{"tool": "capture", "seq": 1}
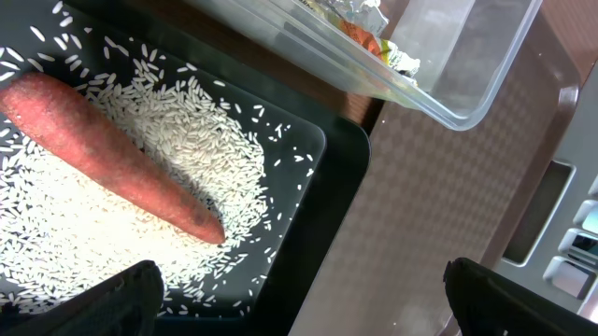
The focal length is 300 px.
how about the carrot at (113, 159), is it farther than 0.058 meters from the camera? Yes
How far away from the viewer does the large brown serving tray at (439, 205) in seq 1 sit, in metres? 0.322 meters
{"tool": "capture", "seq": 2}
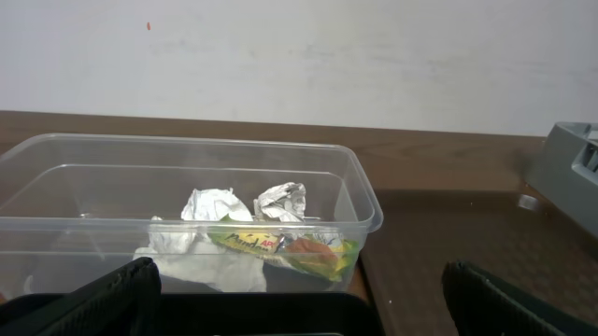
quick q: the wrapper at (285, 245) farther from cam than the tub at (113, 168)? No
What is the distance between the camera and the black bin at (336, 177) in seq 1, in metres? 0.222 meters
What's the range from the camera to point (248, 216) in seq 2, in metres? 0.318 meters
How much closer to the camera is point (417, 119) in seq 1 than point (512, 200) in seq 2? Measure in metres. 0.160 meters
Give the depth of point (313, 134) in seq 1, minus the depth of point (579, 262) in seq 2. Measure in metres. -0.118 meters
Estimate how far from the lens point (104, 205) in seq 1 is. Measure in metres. 0.168 meters
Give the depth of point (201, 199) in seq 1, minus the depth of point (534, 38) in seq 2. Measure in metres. -0.379 meters
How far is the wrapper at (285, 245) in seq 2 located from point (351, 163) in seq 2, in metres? 0.113 meters
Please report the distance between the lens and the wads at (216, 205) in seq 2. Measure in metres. 0.313 meters
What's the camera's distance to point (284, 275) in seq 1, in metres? 0.237 meters
